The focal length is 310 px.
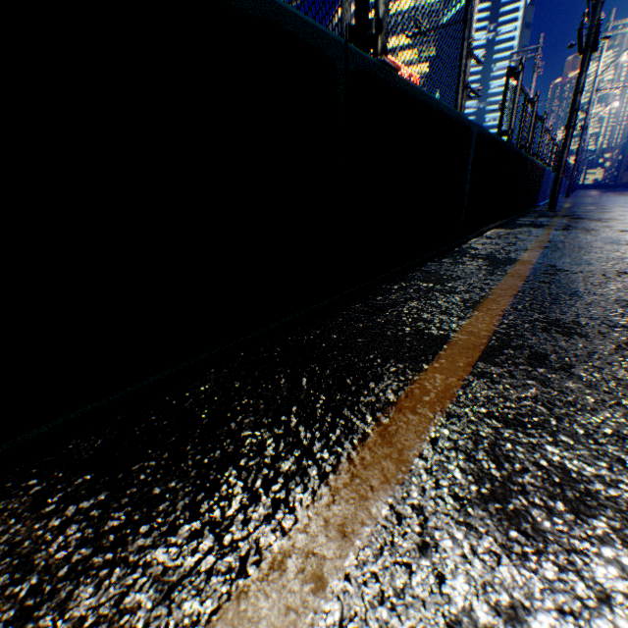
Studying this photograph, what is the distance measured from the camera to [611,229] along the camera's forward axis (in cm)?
488

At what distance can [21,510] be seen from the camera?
67 centimetres

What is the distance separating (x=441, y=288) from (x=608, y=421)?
133 cm

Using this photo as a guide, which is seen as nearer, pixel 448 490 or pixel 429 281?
pixel 448 490

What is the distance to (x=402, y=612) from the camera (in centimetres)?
49

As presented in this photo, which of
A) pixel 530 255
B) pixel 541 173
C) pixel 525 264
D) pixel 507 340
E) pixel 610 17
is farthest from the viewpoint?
pixel 610 17

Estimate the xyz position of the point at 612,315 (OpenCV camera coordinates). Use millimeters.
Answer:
(1528, 8, 1605)

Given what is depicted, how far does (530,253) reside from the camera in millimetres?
3199

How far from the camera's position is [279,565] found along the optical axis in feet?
1.84

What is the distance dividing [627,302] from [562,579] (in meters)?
1.91

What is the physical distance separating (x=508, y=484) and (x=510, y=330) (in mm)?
959

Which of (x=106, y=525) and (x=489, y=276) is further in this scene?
(x=489, y=276)

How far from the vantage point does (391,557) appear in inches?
22.3

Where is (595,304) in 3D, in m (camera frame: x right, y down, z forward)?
(1.58, -0.05, 1.76)

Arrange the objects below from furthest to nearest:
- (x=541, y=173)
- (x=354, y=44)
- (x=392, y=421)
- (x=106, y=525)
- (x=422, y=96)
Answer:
(x=541, y=173), (x=422, y=96), (x=354, y=44), (x=392, y=421), (x=106, y=525)

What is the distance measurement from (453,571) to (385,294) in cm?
161

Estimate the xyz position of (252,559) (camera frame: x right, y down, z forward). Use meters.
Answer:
(-0.11, 0.45, 0.57)

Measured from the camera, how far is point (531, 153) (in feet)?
30.4

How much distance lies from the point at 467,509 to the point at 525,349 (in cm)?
88

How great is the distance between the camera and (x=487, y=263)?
9.27ft

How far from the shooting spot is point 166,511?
66 cm

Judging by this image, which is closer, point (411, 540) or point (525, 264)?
point (411, 540)

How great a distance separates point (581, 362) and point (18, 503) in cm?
174
